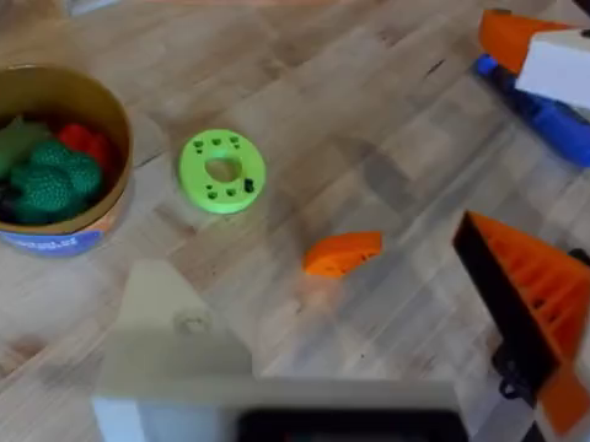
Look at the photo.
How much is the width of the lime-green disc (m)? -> 0.091
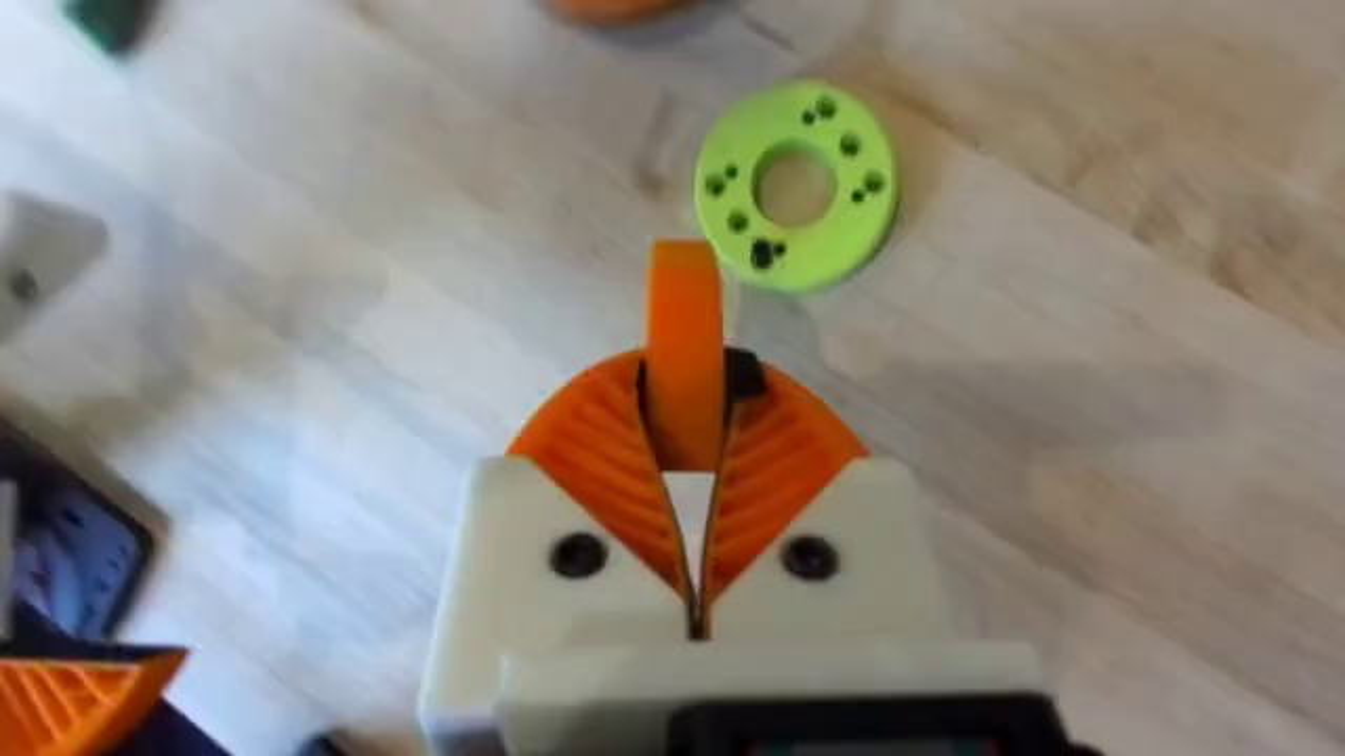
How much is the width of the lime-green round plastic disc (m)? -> 0.092
